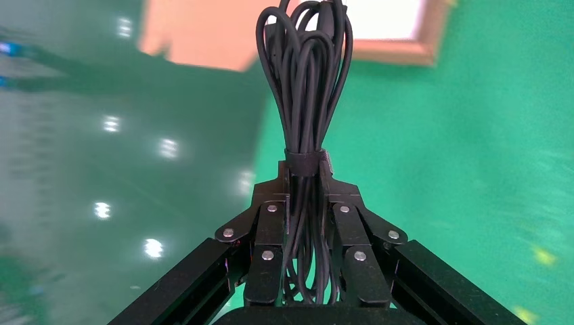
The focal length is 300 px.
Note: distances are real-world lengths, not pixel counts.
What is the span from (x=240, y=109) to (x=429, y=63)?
24.4cm

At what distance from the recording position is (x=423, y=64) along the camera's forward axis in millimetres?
298

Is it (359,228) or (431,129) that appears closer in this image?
(359,228)

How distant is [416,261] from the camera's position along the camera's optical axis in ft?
0.310

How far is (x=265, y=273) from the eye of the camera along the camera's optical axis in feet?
0.285

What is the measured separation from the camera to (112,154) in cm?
59.9

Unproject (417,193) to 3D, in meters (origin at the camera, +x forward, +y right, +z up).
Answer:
(0.309, 0.137, -0.029)

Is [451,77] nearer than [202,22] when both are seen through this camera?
Yes

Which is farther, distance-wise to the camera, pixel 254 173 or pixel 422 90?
pixel 254 173

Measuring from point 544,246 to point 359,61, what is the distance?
0.818 ft

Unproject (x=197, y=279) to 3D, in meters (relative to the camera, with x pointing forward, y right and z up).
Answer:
(0.087, -0.027, -0.034)

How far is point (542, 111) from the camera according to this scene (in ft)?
0.829

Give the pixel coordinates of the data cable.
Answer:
(306, 81)

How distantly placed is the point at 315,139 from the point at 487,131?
213 mm

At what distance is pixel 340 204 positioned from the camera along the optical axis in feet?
0.410

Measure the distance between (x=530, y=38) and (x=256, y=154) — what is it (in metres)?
0.314

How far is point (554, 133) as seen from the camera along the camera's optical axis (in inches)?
9.83

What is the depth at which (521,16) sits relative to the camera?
255mm
